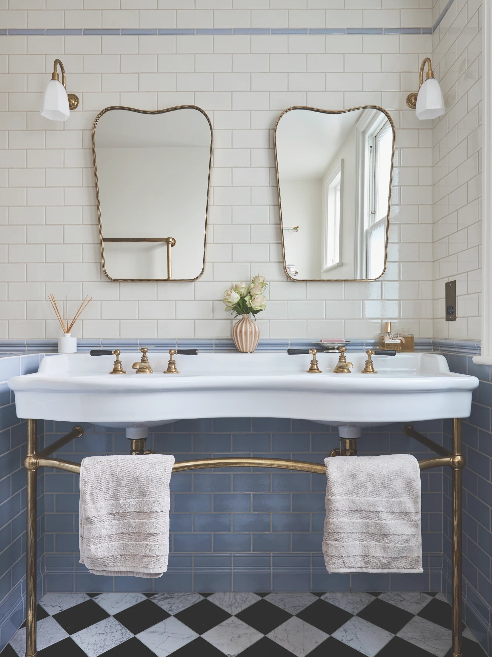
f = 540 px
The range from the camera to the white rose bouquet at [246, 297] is 2.10 m.
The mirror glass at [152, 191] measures 0.44 m across.
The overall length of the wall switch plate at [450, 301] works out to 0.15 m.
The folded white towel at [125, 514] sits 1.61 m from the camera.
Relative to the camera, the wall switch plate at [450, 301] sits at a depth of 2.04 m.
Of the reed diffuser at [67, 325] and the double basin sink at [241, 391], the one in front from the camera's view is the double basin sink.
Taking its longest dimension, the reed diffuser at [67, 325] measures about 0.23 m.
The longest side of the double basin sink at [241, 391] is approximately 1.38 m.
